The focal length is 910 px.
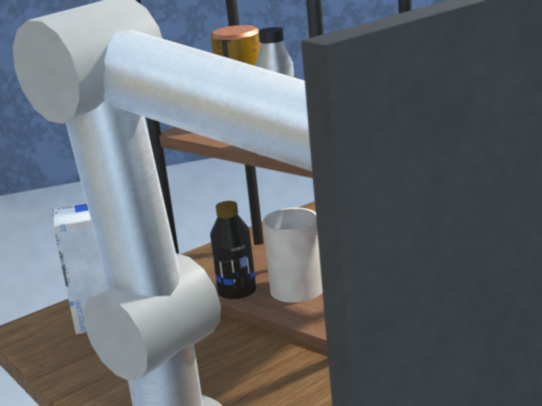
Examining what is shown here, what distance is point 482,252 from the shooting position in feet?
1.890

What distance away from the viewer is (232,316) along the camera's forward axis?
1254mm

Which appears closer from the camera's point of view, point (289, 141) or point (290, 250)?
point (289, 141)

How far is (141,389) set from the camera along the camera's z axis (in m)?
0.930

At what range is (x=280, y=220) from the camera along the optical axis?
1273 millimetres

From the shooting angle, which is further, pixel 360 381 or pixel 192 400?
pixel 192 400

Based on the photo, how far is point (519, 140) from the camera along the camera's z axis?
0.570 metres

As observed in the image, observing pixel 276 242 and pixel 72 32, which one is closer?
pixel 72 32

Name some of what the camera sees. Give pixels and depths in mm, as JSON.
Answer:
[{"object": "bottle", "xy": [232, 253], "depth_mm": 1242}, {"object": "mug", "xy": [293, 254], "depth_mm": 1216}]

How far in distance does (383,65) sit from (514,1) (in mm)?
107

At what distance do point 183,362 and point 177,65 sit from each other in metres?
0.315

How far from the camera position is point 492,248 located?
22.92 inches

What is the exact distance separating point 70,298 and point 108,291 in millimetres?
364

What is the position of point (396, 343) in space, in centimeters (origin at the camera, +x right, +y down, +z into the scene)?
(7.6, 8.5, 54.8)

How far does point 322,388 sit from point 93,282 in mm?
357

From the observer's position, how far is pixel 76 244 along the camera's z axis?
1207 mm

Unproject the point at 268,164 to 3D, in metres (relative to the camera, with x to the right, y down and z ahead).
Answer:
(-0.003, -0.046, 1.101)

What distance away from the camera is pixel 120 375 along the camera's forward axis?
0.916 m
